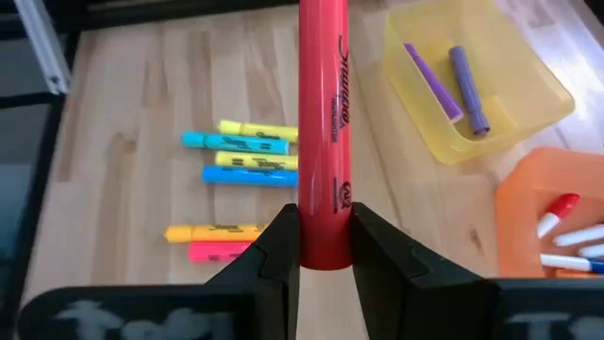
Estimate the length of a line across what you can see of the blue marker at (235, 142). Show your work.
Physical size ≈ 12.2 cm
Edges: (181, 138), (288, 147)
Size in pixels = √((288 - 181)² + (147 - 138)²) = 107 px
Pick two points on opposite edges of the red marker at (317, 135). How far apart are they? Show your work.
Physical size ≈ 1.7 cm
Edges: (299, 135), (348, 135)
Size in pixels = 348 - 299 = 49 px
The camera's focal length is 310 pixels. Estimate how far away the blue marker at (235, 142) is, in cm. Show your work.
Distance from the camera = focal length · physical size / size in pixels = 310 · 12.2 / 107 = 35.3 cm
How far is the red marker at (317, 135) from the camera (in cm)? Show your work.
Distance from the camera = focal length · physical size / size in pixels = 310 · 1.7 / 49 = 10.8 cm
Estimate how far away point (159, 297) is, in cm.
3.5
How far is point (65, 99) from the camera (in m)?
0.391
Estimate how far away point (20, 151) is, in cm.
36.1
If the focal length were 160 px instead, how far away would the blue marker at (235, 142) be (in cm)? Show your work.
Distance from the camera = focal length · physical size / size in pixels = 160 · 12.2 / 107 = 18.2 cm
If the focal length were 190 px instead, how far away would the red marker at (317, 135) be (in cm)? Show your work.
Distance from the camera = focal length · physical size / size in pixels = 190 · 1.7 / 49 = 6.6 cm
